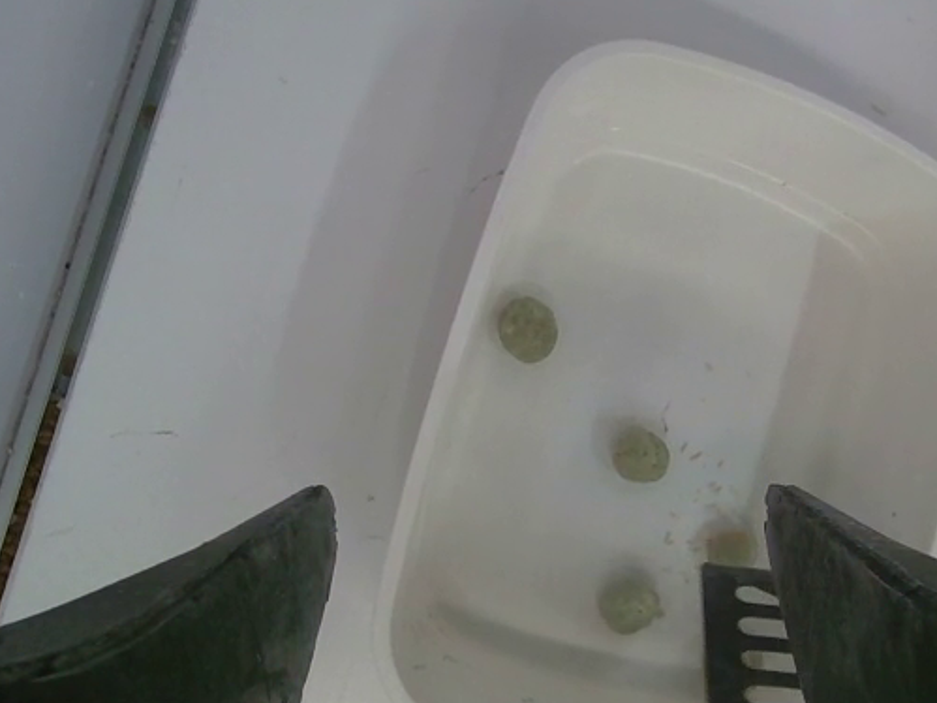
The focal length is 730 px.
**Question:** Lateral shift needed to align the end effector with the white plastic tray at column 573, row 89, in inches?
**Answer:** right 0.4 inches

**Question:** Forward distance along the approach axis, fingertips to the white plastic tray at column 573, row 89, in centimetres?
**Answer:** 26.5 centimetres

